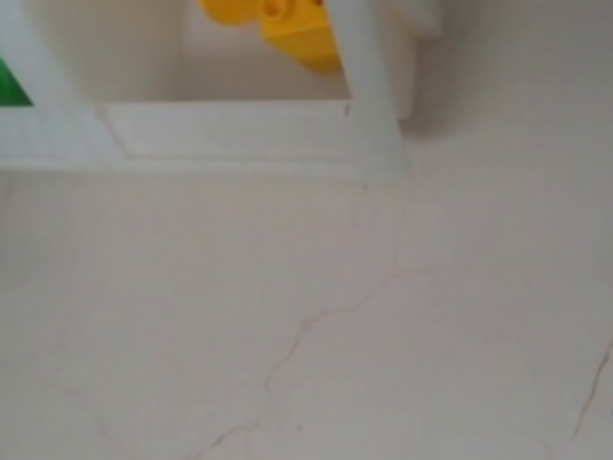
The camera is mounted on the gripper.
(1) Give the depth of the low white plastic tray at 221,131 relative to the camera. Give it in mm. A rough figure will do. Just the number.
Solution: 240
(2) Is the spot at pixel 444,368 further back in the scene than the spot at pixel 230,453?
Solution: no
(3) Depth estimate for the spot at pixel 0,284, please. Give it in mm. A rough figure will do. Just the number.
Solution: 340
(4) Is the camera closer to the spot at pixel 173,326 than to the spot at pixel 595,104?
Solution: no
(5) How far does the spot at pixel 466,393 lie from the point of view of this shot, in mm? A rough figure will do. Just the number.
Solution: 235
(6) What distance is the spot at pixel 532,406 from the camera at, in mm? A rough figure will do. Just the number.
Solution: 224
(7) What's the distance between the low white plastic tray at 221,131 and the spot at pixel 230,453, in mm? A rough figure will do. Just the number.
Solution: 124
